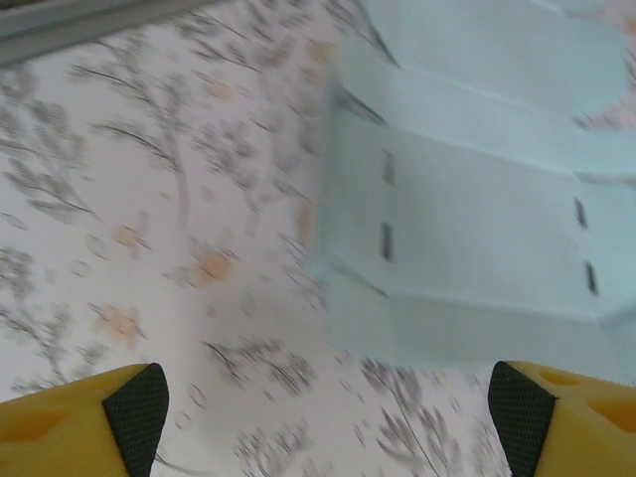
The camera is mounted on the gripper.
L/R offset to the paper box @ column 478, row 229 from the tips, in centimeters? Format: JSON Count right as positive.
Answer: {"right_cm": 9.3}
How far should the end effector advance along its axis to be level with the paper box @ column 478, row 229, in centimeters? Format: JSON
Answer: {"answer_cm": 14.5}
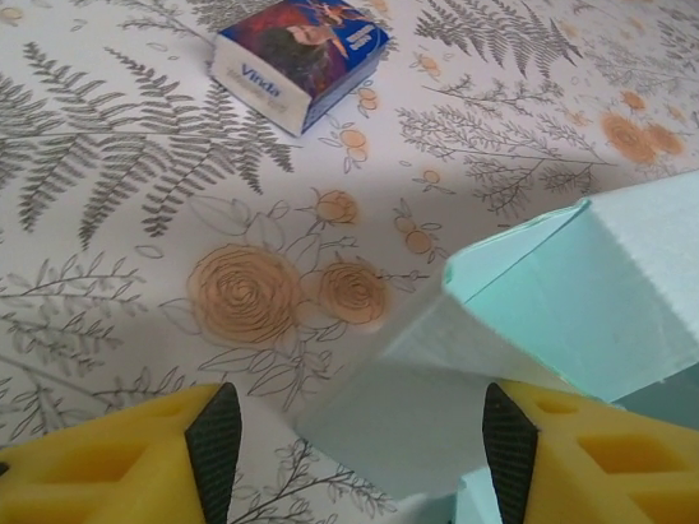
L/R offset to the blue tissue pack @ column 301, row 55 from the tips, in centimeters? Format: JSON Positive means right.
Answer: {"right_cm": -2.5}
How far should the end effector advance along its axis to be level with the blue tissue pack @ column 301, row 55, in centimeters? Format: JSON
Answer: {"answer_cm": 15.7}
